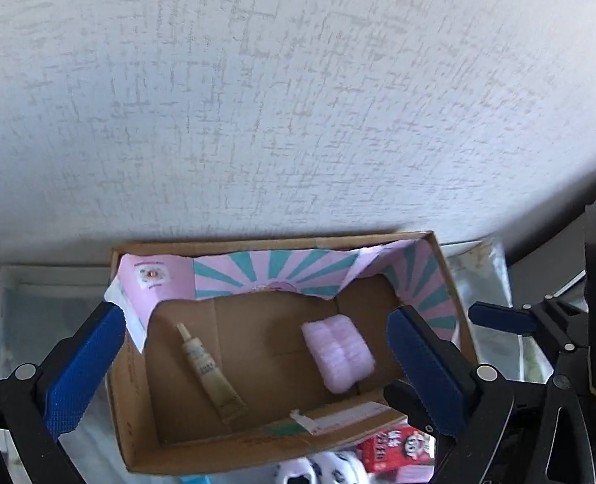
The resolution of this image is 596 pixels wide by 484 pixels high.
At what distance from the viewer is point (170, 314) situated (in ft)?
0.99

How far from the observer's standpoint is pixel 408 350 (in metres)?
0.09

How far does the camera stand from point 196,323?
308 millimetres

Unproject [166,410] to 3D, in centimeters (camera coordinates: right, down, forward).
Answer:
(-12.2, 16.6, 25.4)

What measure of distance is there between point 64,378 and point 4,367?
1.006ft

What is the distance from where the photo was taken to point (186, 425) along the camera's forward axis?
25.2 centimetres

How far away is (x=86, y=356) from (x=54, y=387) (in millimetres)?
18

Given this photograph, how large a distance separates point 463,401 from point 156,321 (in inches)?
11.87

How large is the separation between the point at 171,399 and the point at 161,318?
87mm

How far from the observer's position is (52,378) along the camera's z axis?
0.180 feet

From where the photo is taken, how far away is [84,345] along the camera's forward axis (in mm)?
71

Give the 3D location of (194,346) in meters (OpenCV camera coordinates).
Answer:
(-0.101, 0.104, 0.286)

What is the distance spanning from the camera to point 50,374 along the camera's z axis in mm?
56

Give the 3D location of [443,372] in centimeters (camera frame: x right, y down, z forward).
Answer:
(4.1, 3.5, 7.4)

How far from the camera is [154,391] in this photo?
0.26 m

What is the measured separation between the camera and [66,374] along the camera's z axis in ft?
0.20
